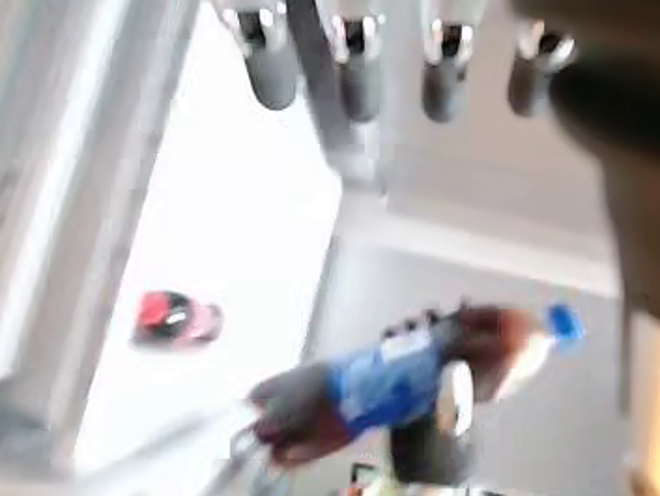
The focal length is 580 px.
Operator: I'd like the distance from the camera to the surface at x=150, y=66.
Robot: 14.1 inches
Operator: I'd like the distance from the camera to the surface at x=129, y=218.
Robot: 13.1 inches
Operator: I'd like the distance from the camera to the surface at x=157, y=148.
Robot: 13.5 inches
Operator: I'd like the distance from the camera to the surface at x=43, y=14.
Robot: 14.6 inches
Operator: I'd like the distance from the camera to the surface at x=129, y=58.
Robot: 14.3 inches
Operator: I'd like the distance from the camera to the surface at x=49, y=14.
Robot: 14.6 inches
